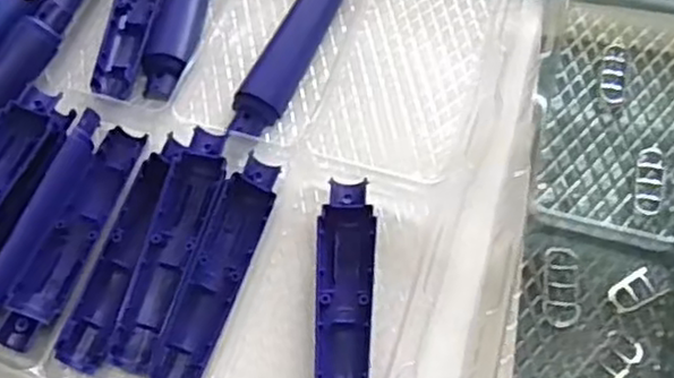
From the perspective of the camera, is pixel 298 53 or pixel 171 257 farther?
pixel 298 53

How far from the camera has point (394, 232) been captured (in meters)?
0.518

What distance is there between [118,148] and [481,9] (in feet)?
0.987

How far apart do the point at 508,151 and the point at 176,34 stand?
268 millimetres

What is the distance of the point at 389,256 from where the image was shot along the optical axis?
51.0cm

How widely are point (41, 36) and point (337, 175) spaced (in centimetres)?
24.1

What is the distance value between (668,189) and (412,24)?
22.3 cm

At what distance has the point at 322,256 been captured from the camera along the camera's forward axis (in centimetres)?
50.1

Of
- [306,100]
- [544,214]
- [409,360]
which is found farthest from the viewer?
[306,100]

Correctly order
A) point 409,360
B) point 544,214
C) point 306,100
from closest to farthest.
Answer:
point 409,360 < point 544,214 < point 306,100

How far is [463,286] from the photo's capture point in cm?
50.9

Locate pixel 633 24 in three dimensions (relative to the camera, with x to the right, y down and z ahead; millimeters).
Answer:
(228, -127, 596)

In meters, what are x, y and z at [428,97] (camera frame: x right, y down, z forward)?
(0.067, -0.067, 0.564)

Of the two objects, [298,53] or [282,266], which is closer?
[282,266]

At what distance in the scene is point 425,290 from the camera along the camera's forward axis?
492 millimetres

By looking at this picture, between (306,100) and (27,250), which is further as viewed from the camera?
(306,100)

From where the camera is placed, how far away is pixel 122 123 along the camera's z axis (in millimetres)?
557

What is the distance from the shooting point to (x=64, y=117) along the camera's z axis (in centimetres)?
54.8

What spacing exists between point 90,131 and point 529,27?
13.40 inches

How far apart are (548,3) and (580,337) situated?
0.263 m

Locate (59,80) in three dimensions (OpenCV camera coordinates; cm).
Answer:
(-21.4, -8.3, 58.6)

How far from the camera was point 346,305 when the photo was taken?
48.7cm

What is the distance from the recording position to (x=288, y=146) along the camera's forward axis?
548 mm
